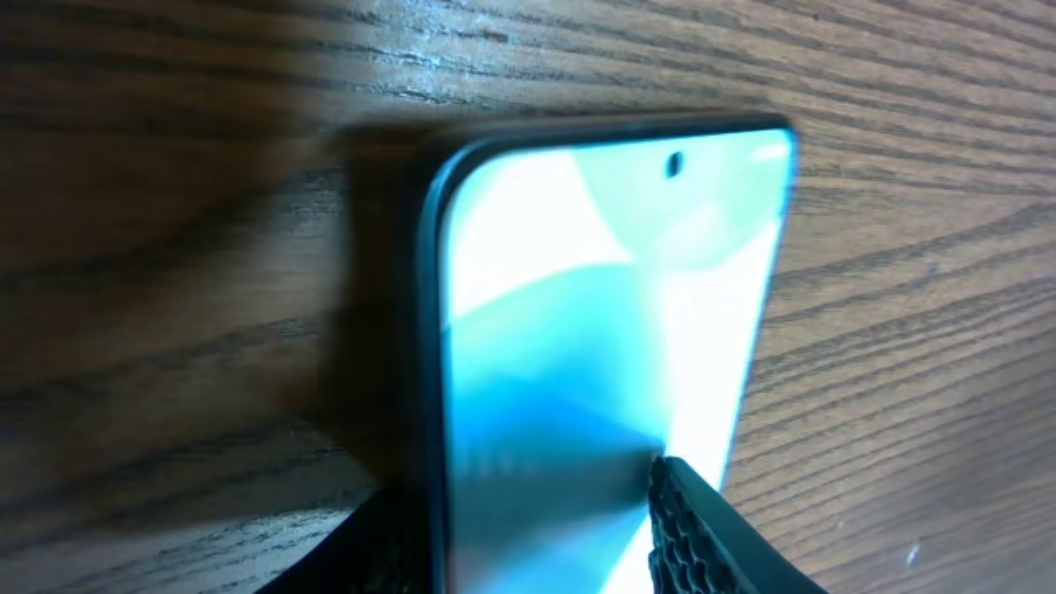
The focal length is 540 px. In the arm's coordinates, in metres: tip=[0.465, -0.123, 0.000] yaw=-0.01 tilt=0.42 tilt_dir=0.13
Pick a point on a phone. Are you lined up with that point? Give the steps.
Phone: pixel (603, 220)
Where the gripper would land: (524, 488)
Offset right in the image ≈ 0.012 m
Offset up in the image ≈ 0.048 m
Image right, in the arm's axes = (cos(yaw), sin(yaw)) = (cos(-0.01), sin(-0.01)) = (1.000, -0.010)
Image up, in the arm's axes = (-sin(yaw), cos(yaw)) = (0.010, 1.000)
Move = offset right * image right + offset up * image up = 0.012 * (1.000, -0.010) + 0.048 * (0.010, 1.000) = (0.012, 0.048) m
New position = tip + move = (0.465, -0.123) + (0.012, 0.048) = (0.477, -0.075) m
Length of the move = sqrt(0.012^2 + 0.048^2) = 0.049 m
Lined up (within 0.02 m)? 0.049 >= 0.02, so no
